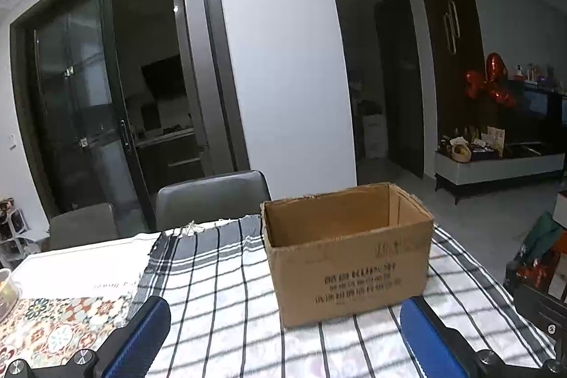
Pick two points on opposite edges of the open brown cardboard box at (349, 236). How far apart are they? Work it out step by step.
Physical span ≈ 20.5 cm
Edge pixels: (341, 190), (363, 313)
Span in pixels = √((363 - 341)² + (313 - 190)²) = 125 px
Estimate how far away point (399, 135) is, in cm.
311.5
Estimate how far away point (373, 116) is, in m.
3.339
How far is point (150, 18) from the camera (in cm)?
259.6
